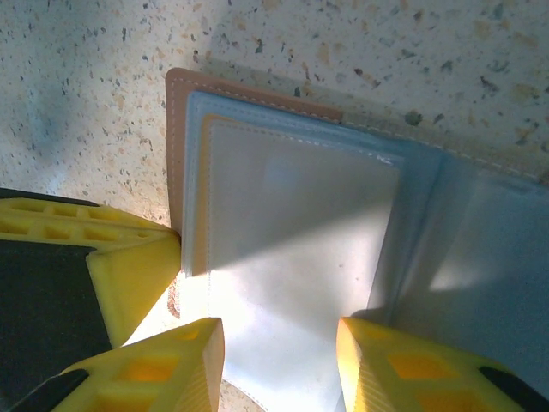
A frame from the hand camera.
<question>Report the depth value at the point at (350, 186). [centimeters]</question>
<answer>Close to 7.8 centimeters.</answer>
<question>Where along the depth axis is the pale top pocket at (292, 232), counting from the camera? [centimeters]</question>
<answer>Approximately 9.0 centimeters.</answer>
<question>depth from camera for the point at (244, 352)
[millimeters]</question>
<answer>Depth: 118 millimeters.</answer>
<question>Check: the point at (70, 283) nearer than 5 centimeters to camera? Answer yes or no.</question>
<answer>no</answer>
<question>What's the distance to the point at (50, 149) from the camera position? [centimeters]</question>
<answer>It's 17.2 centimeters away.</answer>
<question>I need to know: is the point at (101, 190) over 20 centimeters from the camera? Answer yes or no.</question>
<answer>no</answer>
